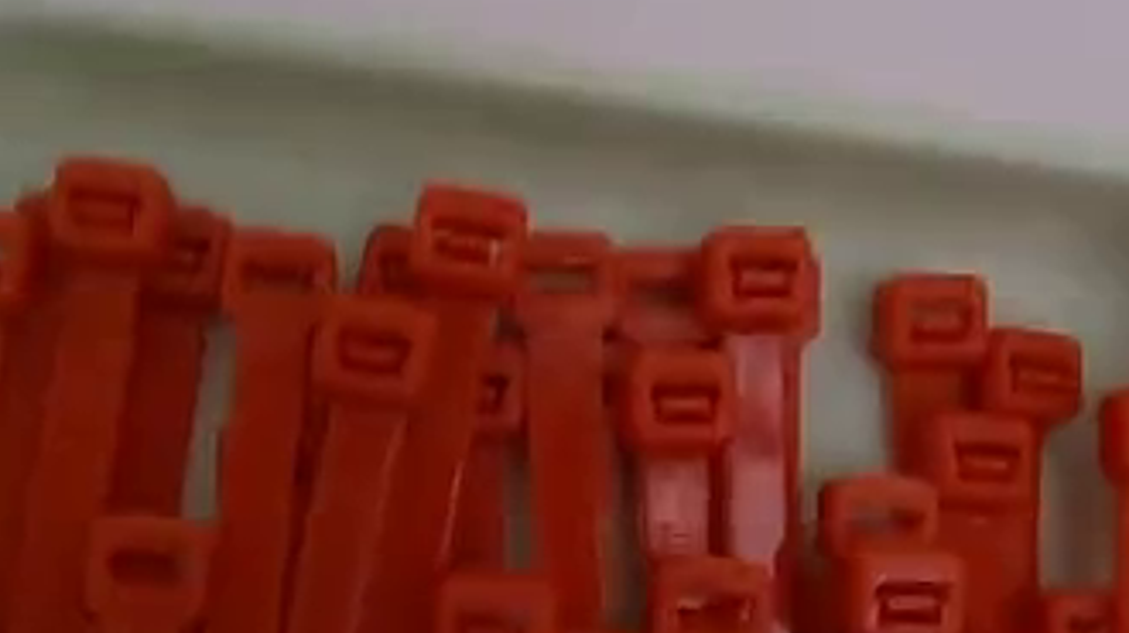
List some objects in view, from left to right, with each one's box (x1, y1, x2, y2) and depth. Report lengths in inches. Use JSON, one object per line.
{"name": "red cable tie", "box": [109, 205, 233, 517], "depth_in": 4.4}
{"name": "red cable tie", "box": [513, 229, 626, 626], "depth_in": 4.4}
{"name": "red cable tie", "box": [869, 274, 989, 469], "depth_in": 4.6}

